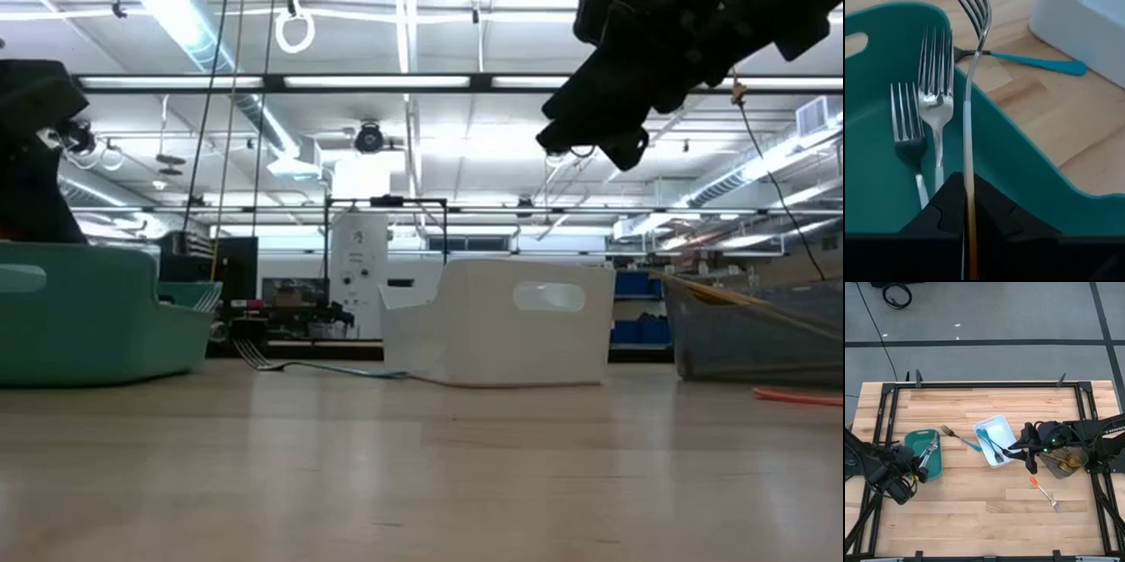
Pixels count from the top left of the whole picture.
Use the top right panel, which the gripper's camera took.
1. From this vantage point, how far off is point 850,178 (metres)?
Approx. 0.163 metres.
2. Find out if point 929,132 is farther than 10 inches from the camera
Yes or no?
No.
